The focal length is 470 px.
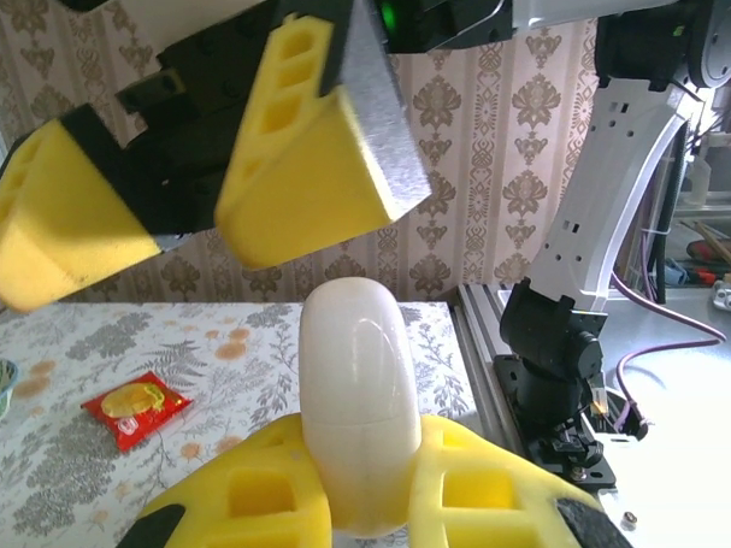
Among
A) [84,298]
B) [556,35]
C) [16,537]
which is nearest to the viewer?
[16,537]

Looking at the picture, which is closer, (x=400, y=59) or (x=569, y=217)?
(x=569, y=217)

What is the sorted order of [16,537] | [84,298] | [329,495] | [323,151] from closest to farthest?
[329,495], [323,151], [16,537], [84,298]

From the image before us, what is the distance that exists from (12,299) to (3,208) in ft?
0.101

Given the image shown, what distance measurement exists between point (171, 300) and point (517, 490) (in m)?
0.836

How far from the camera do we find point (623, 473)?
1.432ft

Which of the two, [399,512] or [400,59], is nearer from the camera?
[399,512]

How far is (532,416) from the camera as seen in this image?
1.574 ft

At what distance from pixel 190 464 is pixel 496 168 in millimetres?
564

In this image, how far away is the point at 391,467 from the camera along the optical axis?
0.237 feet

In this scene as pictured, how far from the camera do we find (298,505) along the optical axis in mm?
61

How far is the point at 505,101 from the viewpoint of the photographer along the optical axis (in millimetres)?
667

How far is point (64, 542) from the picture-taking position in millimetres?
380

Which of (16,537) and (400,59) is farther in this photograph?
(400,59)

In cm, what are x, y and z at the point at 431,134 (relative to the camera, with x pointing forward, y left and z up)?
(68.8, -9.7, 20.4)

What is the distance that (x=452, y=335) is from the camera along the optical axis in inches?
25.78

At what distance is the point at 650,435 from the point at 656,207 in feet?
0.999

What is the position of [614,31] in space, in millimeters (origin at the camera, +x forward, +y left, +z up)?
(385, -205, 199)

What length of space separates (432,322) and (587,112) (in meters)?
0.374

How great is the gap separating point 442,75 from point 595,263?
1.240 ft

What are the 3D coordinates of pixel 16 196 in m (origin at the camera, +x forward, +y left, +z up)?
(0.142, 0.108, 0.024)

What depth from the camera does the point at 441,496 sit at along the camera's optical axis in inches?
2.47

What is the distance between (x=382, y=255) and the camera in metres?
0.769
